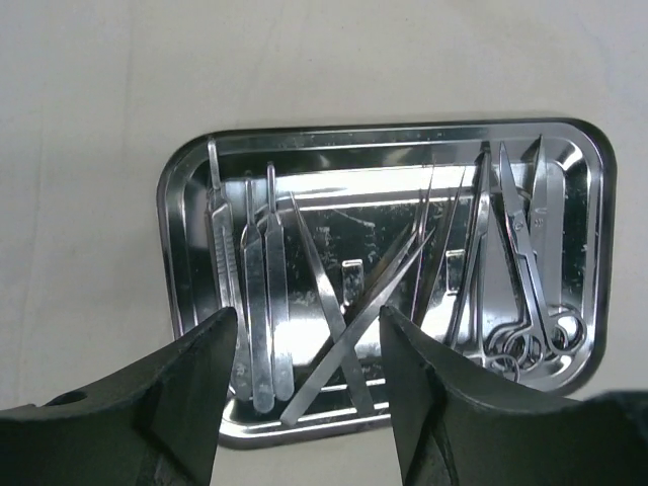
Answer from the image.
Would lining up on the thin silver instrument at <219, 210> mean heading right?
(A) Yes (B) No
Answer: B
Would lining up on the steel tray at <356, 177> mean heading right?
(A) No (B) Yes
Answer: B
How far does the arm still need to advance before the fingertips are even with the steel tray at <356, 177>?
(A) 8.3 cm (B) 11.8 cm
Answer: A
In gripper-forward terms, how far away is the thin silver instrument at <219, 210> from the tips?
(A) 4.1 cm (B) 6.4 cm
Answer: B
